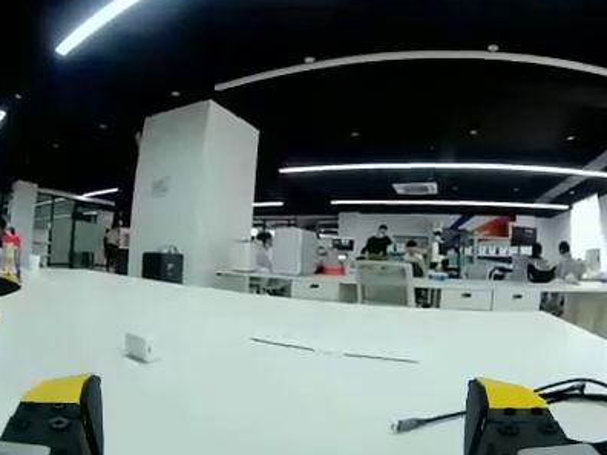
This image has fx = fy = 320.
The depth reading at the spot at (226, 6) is 7 ft.
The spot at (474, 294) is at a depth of 7 ft.
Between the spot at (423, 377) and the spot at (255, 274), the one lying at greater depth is the spot at (255, 274).
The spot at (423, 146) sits 15 ft from the camera.
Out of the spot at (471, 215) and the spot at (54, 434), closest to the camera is the spot at (54, 434).
